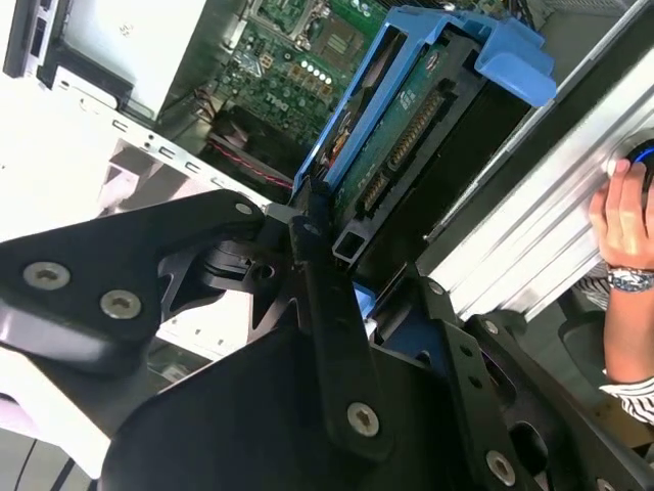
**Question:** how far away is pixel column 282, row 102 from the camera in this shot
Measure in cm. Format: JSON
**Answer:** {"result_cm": 43.7}

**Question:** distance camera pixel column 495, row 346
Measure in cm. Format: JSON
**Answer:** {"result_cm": 11.1}

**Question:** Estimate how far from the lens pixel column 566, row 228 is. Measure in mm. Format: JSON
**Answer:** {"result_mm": 528}

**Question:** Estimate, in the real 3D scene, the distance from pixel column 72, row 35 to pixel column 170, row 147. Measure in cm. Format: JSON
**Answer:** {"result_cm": 9.8}

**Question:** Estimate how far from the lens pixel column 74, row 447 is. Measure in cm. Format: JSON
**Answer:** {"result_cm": 6.3}

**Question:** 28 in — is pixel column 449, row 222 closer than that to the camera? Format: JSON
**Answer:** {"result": true}

